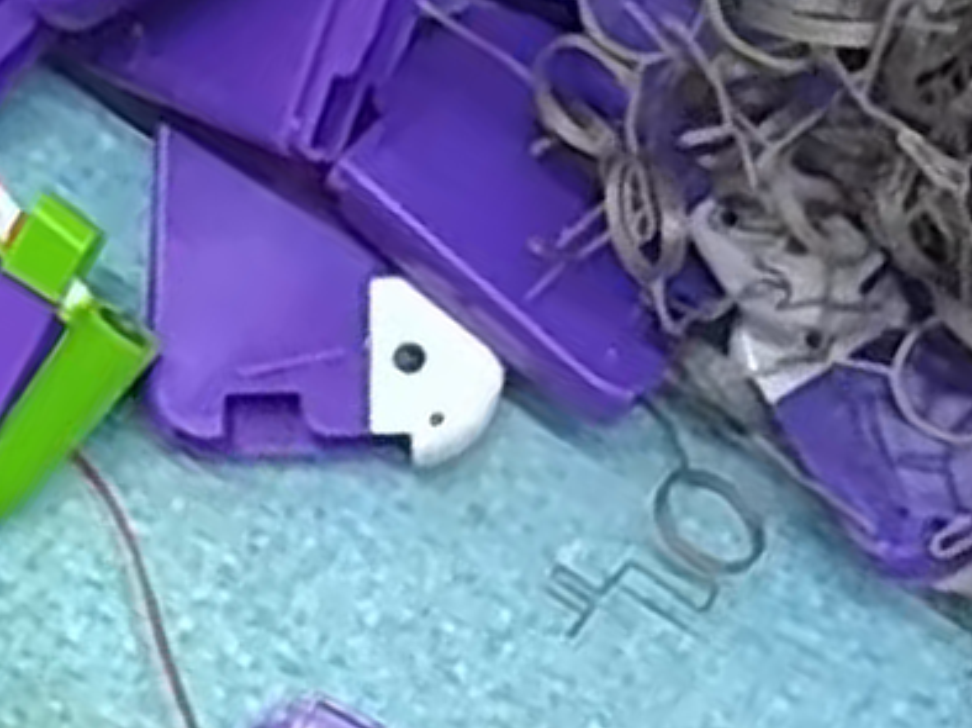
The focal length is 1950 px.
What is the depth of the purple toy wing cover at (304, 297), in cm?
29.8
